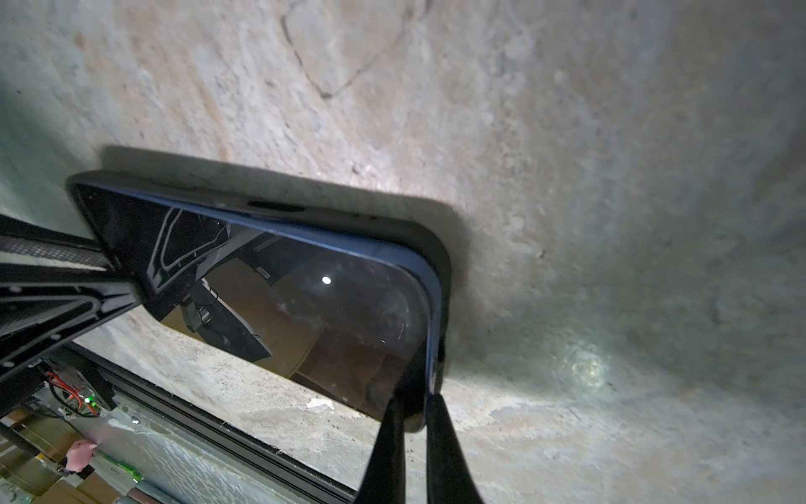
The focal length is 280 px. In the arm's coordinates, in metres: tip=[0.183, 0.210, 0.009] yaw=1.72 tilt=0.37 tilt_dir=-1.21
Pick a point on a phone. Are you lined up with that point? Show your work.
Phone: pixel (315, 291)
Where the gripper would land: (424, 372)
Gap right in the picture: about -0.032 m
Gap up in the picture: about 0.037 m
Picture right, in the arm's axes = (cos(yaw), sin(yaw)) = (cos(1.72), sin(1.72)) = (-0.149, 0.989)
Picture up, in the arm's axes = (-sin(yaw), cos(yaw)) = (-0.989, -0.149)
Move = gap right * picture right + gap up * picture up = -0.032 * (-0.149, 0.989) + 0.037 * (-0.989, -0.149) = (-0.032, -0.037) m
New position = tip + move = (0.183, 0.210) + (-0.032, -0.037) = (0.151, 0.173) m
Length of the move = sqrt((-0.032)^2 + (-0.037)^2) = 0.049 m
Lined up (within 0.02 m)? 0.049 >= 0.02, so no
